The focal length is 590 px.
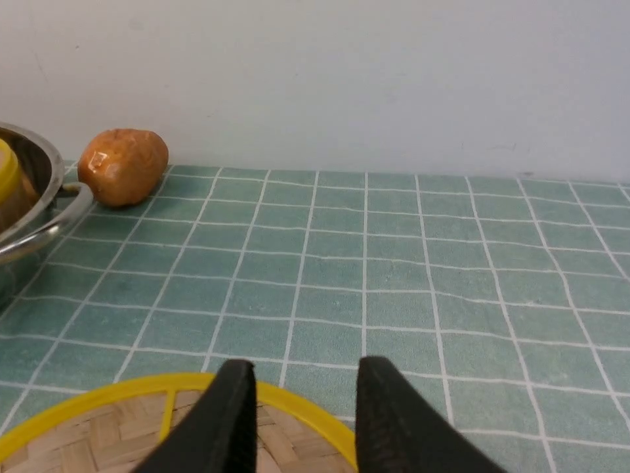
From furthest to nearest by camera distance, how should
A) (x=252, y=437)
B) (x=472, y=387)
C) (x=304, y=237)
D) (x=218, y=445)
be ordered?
1. (x=304, y=237)
2. (x=472, y=387)
3. (x=252, y=437)
4. (x=218, y=445)

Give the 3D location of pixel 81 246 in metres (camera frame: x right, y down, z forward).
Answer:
(-0.178, 0.007, 0.446)

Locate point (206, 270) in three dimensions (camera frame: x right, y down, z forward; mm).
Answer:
(-78, 24, 426)

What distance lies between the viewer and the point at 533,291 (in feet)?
1.320

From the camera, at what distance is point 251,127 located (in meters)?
0.541

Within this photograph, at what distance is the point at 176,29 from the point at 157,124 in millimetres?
93

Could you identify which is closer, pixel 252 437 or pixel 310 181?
pixel 252 437

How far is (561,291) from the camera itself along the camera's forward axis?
1.319ft

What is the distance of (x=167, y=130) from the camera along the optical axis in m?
0.552

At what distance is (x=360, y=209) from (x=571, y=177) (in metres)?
0.192

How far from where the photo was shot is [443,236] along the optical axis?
461 mm

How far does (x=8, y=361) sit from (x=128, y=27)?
29.6 centimetres

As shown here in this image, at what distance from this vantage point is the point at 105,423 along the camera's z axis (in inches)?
11.40

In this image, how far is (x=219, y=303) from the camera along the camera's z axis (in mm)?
392

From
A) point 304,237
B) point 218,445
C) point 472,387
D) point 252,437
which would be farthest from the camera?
point 304,237

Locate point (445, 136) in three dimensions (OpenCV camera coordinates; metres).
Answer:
(0.113, -0.087, 0.526)

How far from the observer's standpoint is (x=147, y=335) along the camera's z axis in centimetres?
36.2

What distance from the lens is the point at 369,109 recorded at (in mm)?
518

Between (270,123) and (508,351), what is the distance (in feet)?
0.955

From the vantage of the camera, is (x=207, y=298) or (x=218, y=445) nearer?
(x=218, y=445)

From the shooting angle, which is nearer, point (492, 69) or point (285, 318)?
point (285, 318)

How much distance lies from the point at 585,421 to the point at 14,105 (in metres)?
0.534

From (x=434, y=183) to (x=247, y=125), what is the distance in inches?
6.90
